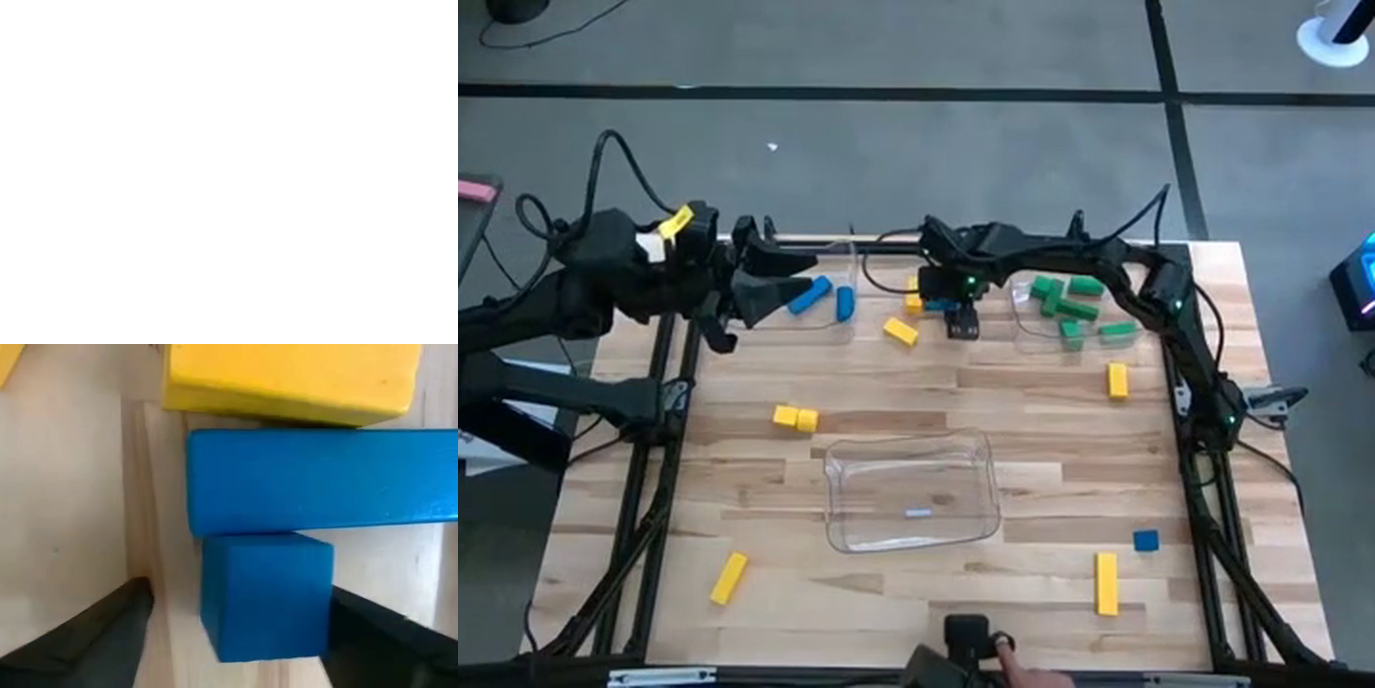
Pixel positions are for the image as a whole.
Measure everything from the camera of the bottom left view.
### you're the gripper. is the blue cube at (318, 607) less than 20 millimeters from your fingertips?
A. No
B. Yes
A.

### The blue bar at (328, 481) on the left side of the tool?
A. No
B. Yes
A.

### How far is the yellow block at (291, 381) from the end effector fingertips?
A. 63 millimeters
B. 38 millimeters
A.

